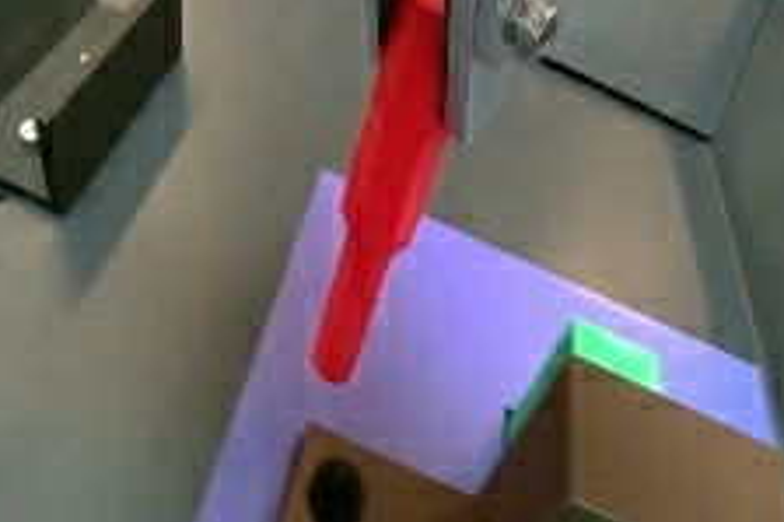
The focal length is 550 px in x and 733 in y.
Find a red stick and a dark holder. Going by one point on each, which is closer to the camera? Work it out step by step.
Red stick: pixel (404, 141), depth ≈ 14.9 cm
Dark holder: pixel (54, 33), depth ≈ 32.0 cm
Depths: 14.9 < 32.0
Closer: red stick
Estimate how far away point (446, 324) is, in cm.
23.4
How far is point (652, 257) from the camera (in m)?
0.377
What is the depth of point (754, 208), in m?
0.406
